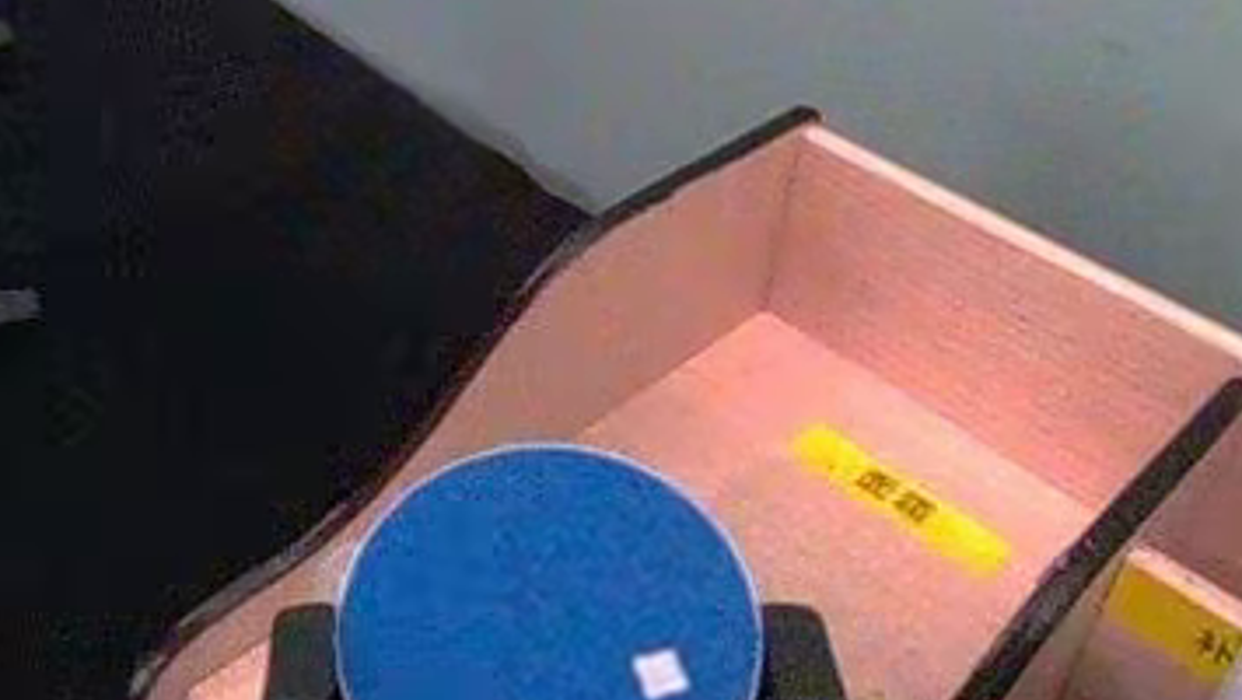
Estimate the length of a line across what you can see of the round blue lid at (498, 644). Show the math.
Actual span ≈ 4.5 cm
Edge pixels: (337, 644), (760, 644)
Span in pixels = 760 - 337 = 423 px
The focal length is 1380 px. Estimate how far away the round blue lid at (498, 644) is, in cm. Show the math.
Depth = focal length · actual span / span in pixels = 1380 · 4.5 / 423 = 14.7 cm
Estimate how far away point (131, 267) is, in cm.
48.7
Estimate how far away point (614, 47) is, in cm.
49.2
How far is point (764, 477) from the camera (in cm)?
30.0
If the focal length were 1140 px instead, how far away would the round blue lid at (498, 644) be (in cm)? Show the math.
Depth = focal length · actual span / span in pixels = 1140 · 4.5 / 423 = 12.1 cm
